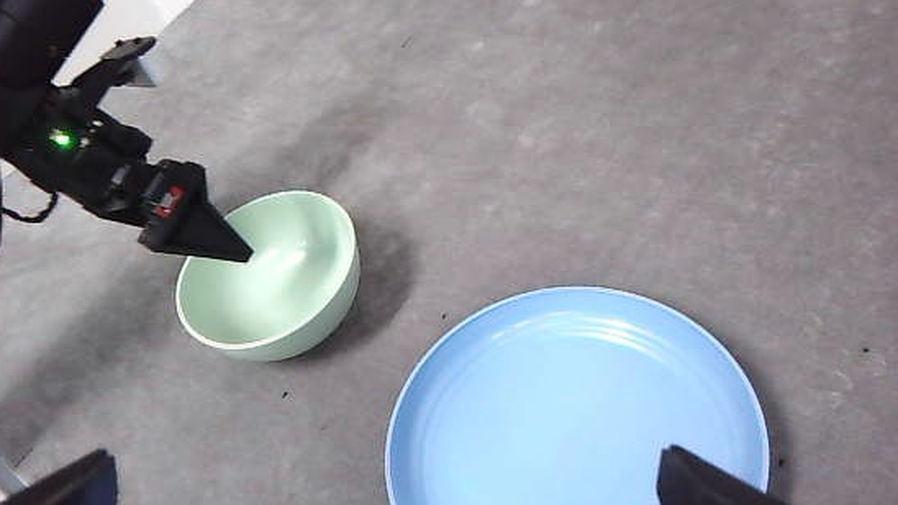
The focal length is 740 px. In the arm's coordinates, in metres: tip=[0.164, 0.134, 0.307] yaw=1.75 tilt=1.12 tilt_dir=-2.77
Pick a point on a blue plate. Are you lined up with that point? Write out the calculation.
Blue plate: at (535, 418)
Where the gripper would land, going straight down: below the image
Error right in the image ≈ -0.012 m
Error up in the image ≈ 0.169 m
Image right, in the arm's axes = (cos(yaw), sin(yaw)) = (cos(1.75), sin(1.75)) = (-0.178, 0.984)
Image up, in the arm's axes = (-sin(yaw), cos(yaw)) = (-0.984, -0.178)
Move = error right * image right + error up * image up = -0.012 * (-0.178, 0.984) + 0.169 * (-0.984, -0.178) = (-0.164, -0.042) m
Goal = tip + move = (0.164, 0.134) + (-0.164, -0.042) = (0.000, 0.092) m
Distance to move = sqrt((-0.164)^2 + (-0.042)^2) = 0.169 m
Lined up (within 0.02 m)? 0.169 >= 0.02, so no
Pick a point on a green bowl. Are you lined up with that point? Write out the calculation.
Green bowl: at (266, 309)
Where the gripper would land, going straight down: below the image
Error right in the image ≈ -0.197 m
Error up in the image ≈ 0.298 m
Image right, in the arm's axes = (cos(yaw), sin(yaw)) = (cos(1.75), sin(1.75)) = (-0.178, 0.984)
Image up, in the arm's axes = (-sin(yaw), cos(yaw)) = (-0.984, -0.178)
Move = error right * image right + error up * image up = -0.197 * (-0.178, 0.984) + 0.298 * (-0.984, -0.178) = (-0.258, -0.247) m
Goal = tip + move = (0.164, 0.134) + (-0.258, -0.247) = (-0.094, -0.113) m
Distance to move = sqrt((-0.258)^2 + (-0.247)^2) = 0.357 m
Lined up (within 0.02 m)? 0.357 >= 0.02, so no
